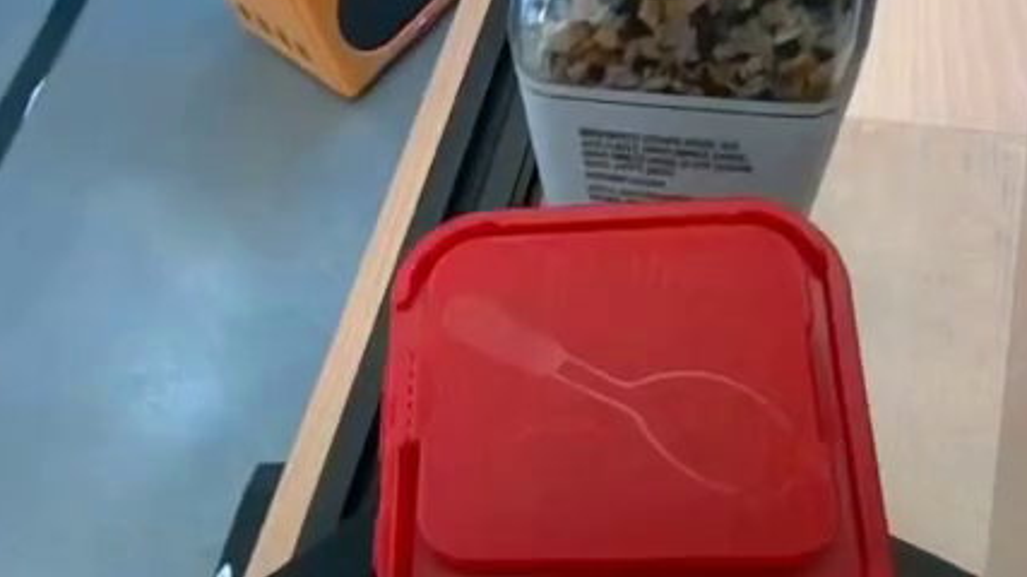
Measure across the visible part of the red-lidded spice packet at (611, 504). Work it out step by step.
Real span ≈ 4.5 cm
Edges: (381, 504), (883, 504)
Apparent span = 883 − 381 = 502 px
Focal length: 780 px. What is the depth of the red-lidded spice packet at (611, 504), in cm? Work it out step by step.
Distance from the camera = focal length × real span ÷ apparent span = 780 × 4.5 ÷ 502 = 7.0 cm
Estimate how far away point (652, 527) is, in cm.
6.7
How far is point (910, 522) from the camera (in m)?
0.14
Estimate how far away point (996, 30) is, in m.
0.17
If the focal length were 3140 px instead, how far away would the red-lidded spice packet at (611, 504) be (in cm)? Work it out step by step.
Distance from the camera = focal length × real span ÷ apparent span = 3140 × 4.5 ÷ 502 = 28.1 cm
